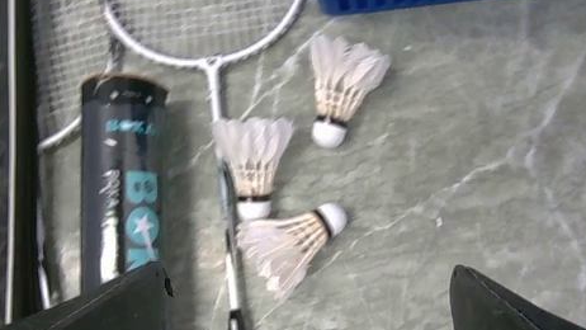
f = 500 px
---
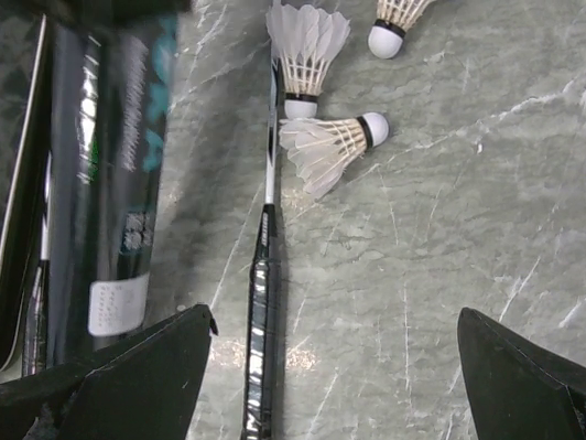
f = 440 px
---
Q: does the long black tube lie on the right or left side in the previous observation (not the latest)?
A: left
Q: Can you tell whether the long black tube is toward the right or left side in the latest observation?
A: left
